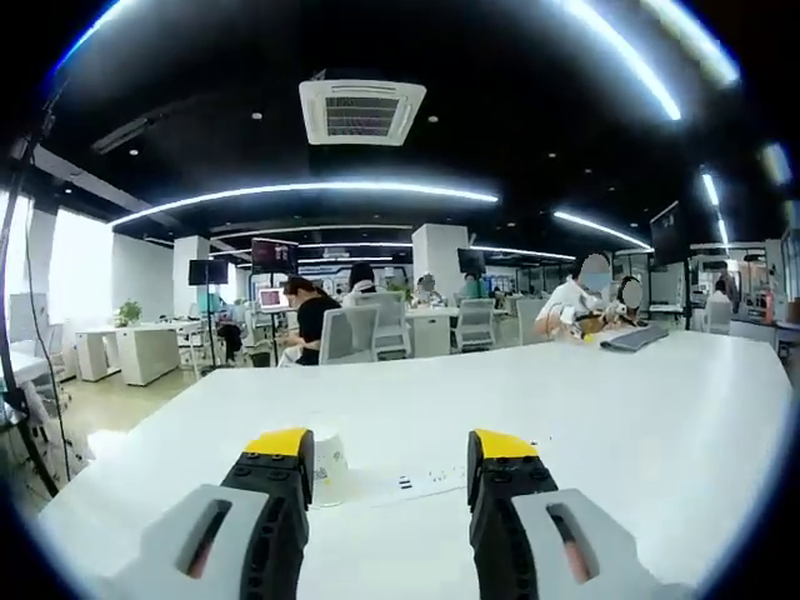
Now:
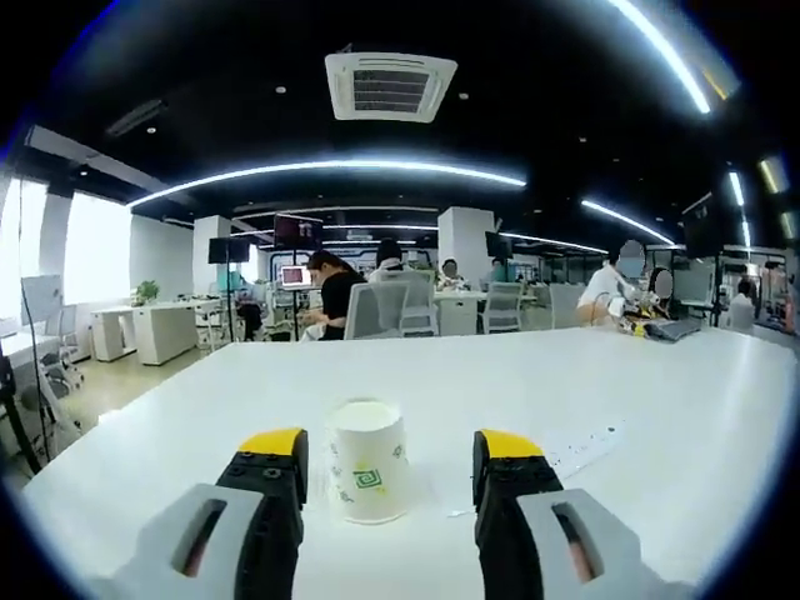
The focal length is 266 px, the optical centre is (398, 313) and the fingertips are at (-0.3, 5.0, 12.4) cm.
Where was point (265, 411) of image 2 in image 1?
[253, 431]
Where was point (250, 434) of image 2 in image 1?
[254, 437]
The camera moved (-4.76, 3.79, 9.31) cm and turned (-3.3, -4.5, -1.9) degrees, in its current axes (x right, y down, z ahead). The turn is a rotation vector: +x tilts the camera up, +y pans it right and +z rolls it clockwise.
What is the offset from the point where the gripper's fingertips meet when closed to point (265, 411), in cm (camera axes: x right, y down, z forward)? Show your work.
Same point in image 1: (253, 431)
Lens distortion: too large to triangulate
Estimated depth: about 30.9 cm
Right of the camera: about -17.9 cm
Down from the camera: about 13.3 cm
From the fingertips = (right, down, depth) - fingertips = (-17.9, 13.3, 30.9) - (-0.3, 5.0, 12.4) = (-17.6, 8.3, 18.5) cm
Between the fingers? no
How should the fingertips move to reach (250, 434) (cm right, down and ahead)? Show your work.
Same point in image 1: (254, 437)
Lens distortion: too large to triangulate
Estimated depth: about 24.9 cm
Right of the camera: about -17.0 cm
Down from the camera: about 13.9 cm
From the fingertips = (right, down, depth) - fingertips = (-17.0, 13.9, 24.9) - (-0.3, 5.0, 12.4) = (-16.7, 8.9, 12.5) cm
Between the fingers? no
